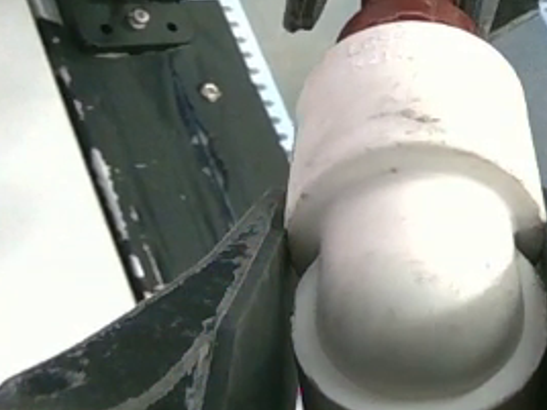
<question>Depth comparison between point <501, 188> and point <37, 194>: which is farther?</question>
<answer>point <37, 194></answer>
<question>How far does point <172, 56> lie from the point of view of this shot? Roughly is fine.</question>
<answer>19 in</answer>
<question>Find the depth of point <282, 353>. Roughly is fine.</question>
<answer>4 in</answer>
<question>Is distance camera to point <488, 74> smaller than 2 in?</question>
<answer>no</answer>
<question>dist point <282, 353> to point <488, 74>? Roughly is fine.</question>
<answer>2 in</answer>
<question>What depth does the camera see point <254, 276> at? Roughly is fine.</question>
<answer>4 in</answer>
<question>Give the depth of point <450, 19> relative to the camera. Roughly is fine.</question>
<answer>6 in</answer>
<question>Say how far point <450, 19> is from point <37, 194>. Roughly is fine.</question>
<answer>12 in</answer>
